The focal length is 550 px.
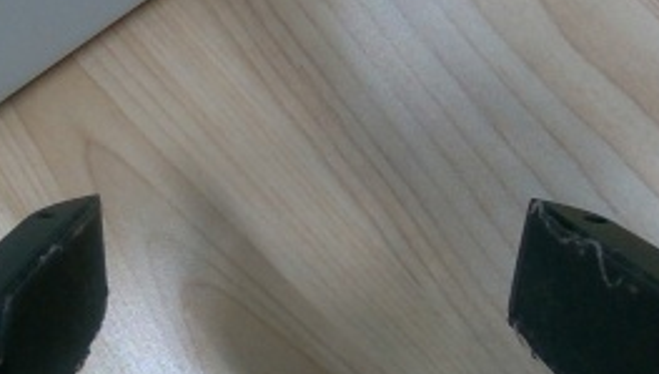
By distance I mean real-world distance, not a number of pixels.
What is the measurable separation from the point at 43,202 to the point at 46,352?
0.08 m

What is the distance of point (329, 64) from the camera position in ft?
0.47

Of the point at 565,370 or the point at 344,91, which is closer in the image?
the point at 565,370

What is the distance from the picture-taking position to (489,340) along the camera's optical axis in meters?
0.13

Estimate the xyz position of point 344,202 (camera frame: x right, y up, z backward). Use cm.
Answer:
(0.3, -0.4, -13.6)

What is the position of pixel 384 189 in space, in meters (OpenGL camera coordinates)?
(0.013, -0.001, -0.137)

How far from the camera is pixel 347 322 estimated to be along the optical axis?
0.427ft

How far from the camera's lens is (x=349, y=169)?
0.14m

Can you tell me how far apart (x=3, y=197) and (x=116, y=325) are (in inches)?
1.82

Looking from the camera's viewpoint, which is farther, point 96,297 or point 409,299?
point 409,299

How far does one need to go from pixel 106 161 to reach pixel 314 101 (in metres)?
0.06

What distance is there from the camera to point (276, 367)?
12.8cm

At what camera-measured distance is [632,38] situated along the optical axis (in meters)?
0.14

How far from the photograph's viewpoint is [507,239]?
135 millimetres

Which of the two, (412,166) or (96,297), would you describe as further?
(412,166)

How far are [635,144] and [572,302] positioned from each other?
6.8 centimetres

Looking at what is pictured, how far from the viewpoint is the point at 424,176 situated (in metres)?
0.14

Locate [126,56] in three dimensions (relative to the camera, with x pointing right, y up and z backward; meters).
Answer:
(-0.055, 0.035, -0.142)

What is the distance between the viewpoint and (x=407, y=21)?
0.475 feet

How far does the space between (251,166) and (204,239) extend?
22 millimetres

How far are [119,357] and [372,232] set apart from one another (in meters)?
0.07
